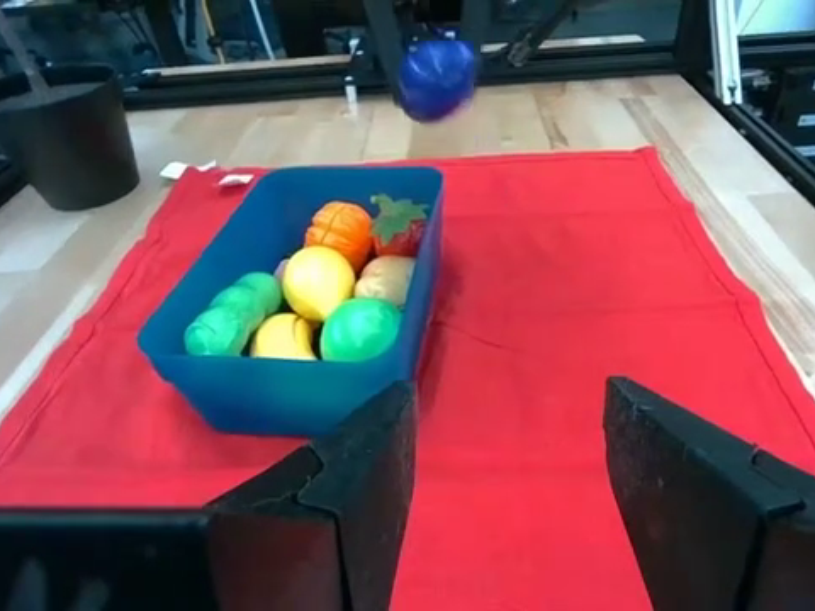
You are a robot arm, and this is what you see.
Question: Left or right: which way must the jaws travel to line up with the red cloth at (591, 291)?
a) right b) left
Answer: a)

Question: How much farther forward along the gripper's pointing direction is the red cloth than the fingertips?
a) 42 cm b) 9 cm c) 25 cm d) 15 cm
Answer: c)

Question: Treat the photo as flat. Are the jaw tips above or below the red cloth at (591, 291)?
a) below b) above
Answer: a)

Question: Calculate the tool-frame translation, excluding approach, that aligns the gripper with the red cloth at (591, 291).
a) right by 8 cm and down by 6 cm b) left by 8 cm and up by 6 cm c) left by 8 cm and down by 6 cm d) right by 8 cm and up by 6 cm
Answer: a)

